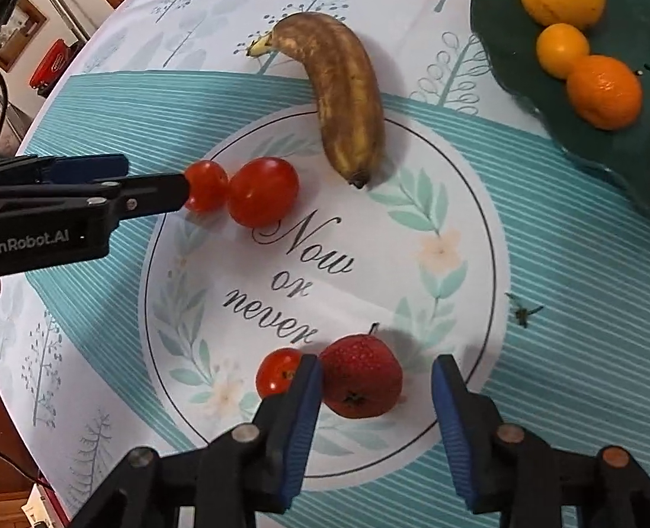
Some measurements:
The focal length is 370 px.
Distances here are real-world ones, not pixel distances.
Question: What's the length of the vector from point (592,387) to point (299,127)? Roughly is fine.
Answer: 20 cm

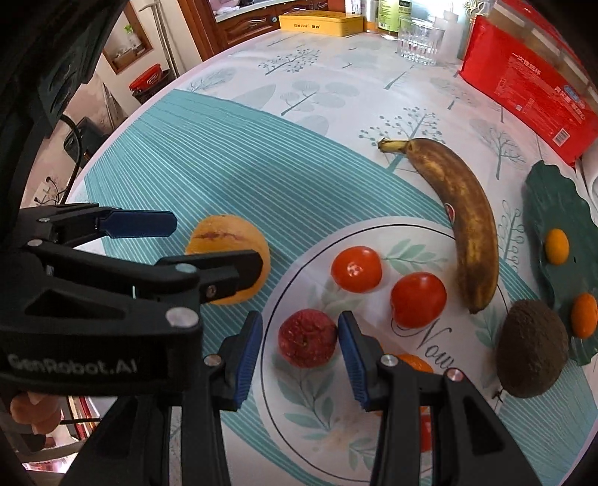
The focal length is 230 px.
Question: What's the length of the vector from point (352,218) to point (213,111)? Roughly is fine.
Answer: 23 cm

